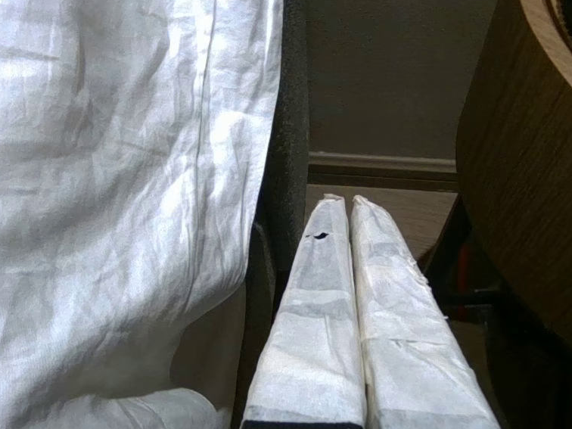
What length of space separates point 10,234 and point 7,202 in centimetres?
1.0

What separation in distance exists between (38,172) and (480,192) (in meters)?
0.298

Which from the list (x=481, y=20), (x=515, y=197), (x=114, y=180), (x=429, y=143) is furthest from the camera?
(x=429, y=143)

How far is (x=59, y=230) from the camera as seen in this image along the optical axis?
17.7cm

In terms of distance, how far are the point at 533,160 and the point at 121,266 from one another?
0.236 metres

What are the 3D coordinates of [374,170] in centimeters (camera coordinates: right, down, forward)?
(19.0, -9.1, 103.3)

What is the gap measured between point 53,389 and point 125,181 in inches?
3.36

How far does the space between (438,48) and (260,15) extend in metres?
0.583

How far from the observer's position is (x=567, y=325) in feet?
1.073

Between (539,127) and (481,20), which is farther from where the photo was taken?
(481,20)

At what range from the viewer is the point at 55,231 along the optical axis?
6.91 inches

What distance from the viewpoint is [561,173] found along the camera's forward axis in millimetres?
269

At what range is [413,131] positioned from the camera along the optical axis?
0.932 metres

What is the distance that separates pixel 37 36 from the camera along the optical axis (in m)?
0.177

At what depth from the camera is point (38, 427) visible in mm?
156

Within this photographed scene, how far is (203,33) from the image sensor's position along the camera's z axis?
242mm

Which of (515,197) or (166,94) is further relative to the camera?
(515,197)

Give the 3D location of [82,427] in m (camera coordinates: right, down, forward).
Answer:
(-0.072, 0.076, 0.174)

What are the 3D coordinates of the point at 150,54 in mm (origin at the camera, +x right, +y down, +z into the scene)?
(-62, -73, 232)

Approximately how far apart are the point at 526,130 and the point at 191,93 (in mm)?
191

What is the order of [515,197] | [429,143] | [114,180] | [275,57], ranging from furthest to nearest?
1. [429,143]
2. [515,197]
3. [275,57]
4. [114,180]

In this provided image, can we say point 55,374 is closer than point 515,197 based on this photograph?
Yes

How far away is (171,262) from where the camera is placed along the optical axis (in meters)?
0.212
